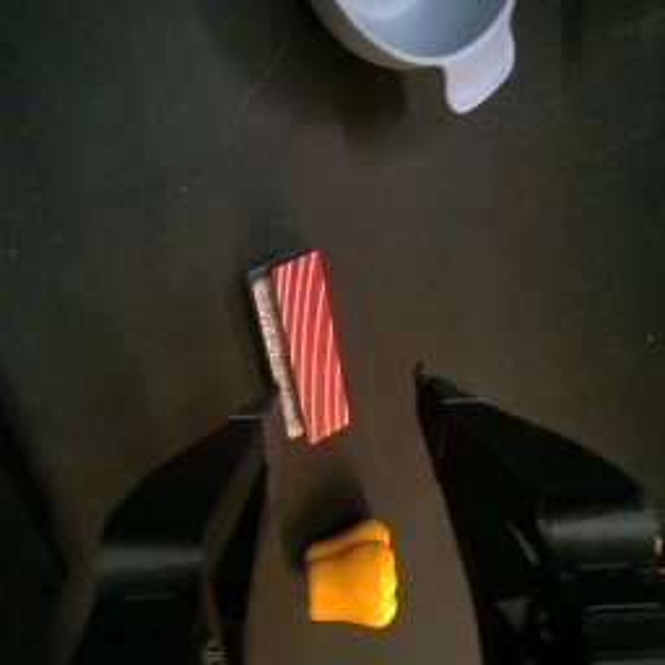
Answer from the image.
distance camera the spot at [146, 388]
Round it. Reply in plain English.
Maybe 8 inches.

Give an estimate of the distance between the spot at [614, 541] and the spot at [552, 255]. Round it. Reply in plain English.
10 inches or so.

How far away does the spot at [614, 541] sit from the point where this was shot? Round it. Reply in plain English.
About 3 inches.

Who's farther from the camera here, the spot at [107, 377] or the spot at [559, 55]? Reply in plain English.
The spot at [559, 55] is deeper.

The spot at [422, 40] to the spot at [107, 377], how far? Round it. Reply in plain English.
I'd say 8 inches.

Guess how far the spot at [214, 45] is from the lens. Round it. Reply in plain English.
Estimated at 7 inches.

